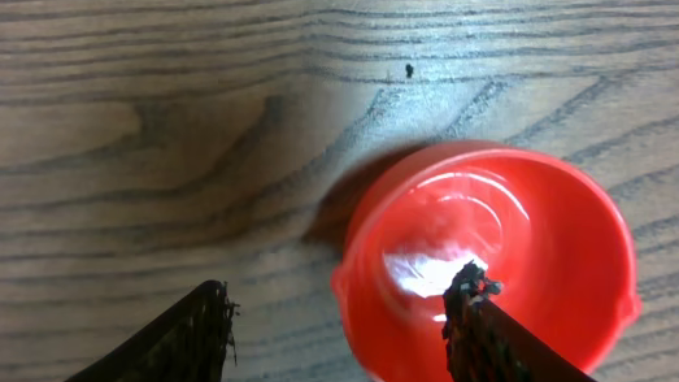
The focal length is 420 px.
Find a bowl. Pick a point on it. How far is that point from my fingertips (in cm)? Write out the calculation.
Where the fingertips would meet: pixel (340, 304), depth ≈ 9.5 cm
Bowl: pixel (482, 202), depth ≈ 11.3 cm
Forward = object depth − fingertip depth = 11.3 − 9.5 = 1.8 cm
Right of the fingertips ≈ 3.8 cm
Down from the fingertips ≈ -2.1 cm
Distance = √(forward² + right² + down²) = √(1.8² + 3.8² + (-2.1)²) = 4.7 cm
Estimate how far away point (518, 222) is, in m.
0.114
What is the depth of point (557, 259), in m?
0.105
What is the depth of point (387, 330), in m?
0.106
